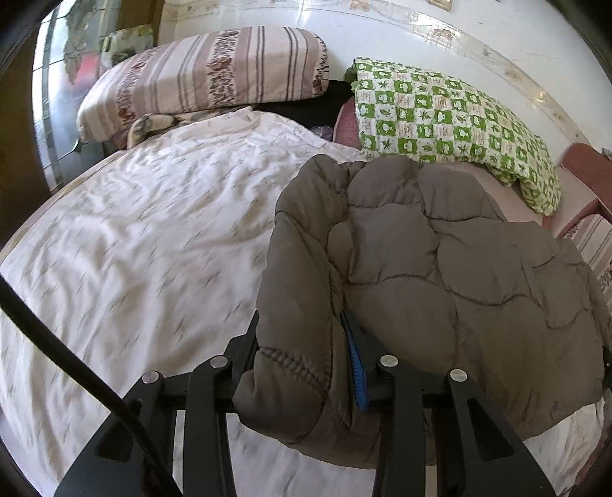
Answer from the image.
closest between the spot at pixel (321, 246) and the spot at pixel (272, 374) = spot at pixel (272, 374)
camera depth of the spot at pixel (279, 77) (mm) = 457
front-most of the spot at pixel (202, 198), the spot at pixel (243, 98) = spot at pixel (202, 198)
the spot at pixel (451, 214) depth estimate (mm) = 195
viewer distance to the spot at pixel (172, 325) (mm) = 181
